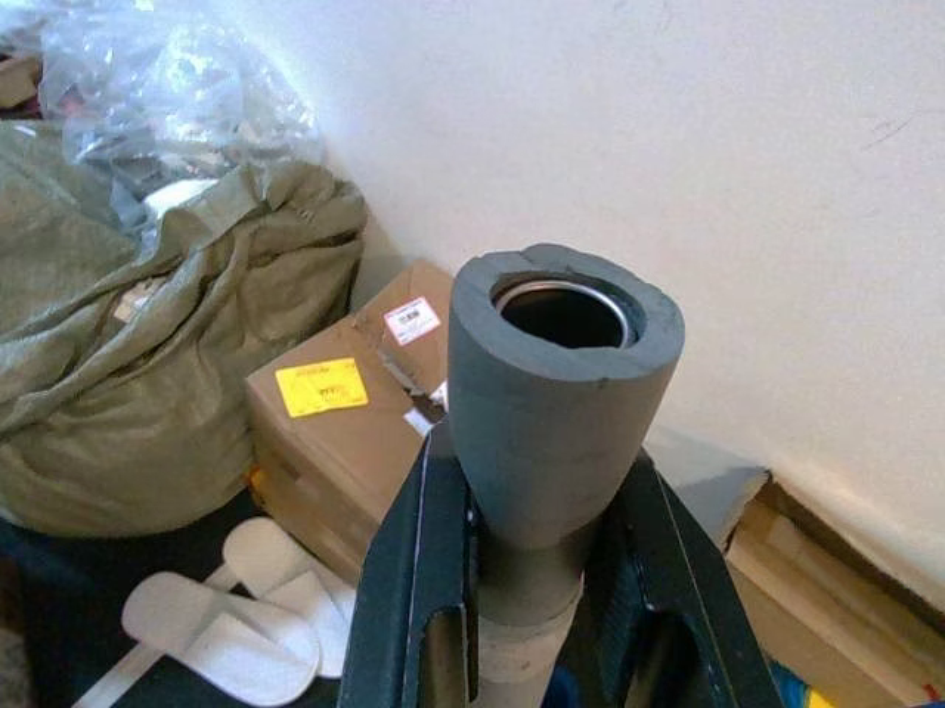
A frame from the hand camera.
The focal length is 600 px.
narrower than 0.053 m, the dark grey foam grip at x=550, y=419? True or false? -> True.
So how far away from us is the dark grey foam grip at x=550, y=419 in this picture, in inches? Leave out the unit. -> 2.4
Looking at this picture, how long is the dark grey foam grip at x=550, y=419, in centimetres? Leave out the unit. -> 3.6
